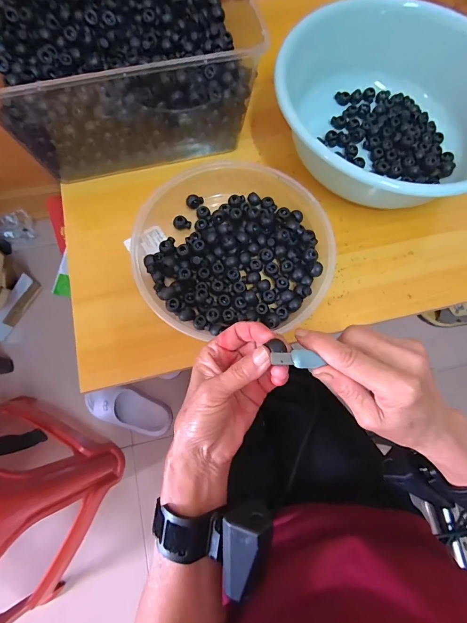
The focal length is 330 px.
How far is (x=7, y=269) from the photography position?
76.7cm

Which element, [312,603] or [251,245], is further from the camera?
[251,245]

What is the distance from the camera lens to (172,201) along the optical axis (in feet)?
1.413

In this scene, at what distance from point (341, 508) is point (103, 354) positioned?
0.339 metres

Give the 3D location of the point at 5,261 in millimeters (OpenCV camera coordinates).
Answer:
(-533, -117, 761)

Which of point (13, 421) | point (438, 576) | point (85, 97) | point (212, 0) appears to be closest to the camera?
point (438, 576)

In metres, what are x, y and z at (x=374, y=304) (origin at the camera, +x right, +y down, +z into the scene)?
(0.172, -0.008, 0.396)

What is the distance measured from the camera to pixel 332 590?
26.1 cm

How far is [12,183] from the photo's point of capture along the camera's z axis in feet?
2.828

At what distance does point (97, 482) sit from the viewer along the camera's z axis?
0.693 meters

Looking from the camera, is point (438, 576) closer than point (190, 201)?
Yes

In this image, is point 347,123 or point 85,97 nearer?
point 85,97

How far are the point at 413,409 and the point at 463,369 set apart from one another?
91.5 centimetres

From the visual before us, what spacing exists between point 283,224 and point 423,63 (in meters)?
0.298

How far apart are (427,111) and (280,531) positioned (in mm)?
592

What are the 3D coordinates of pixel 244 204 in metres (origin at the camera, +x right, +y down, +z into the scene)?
(0.014, -0.137, 0.417)

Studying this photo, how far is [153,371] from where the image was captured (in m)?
0.396

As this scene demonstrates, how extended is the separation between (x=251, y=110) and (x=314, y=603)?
57.4cm

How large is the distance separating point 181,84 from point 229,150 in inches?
4.77

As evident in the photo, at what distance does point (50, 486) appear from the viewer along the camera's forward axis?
22.85 inches

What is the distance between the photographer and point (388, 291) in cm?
40.3

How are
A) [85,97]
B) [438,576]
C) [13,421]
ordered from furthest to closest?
[13,421] > [85,97] > [438,576]

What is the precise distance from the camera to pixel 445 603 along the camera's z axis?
0.695 ft
